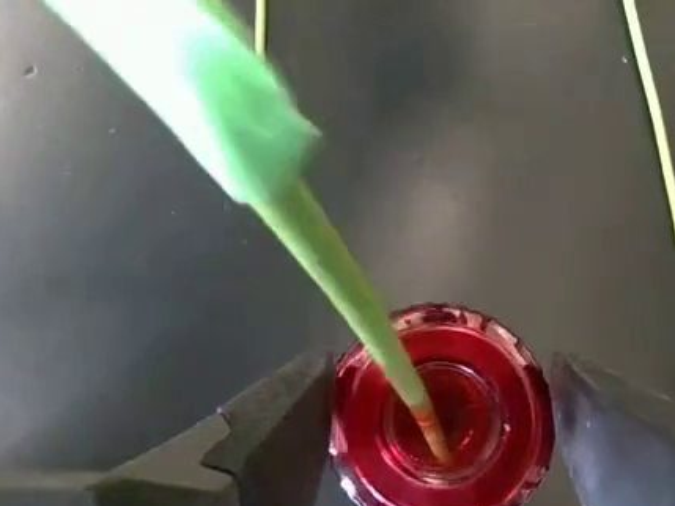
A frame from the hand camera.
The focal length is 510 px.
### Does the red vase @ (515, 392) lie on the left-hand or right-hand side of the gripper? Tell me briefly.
Horizontally, the red vase @ (515, 392) is offset from the gripper to the right.

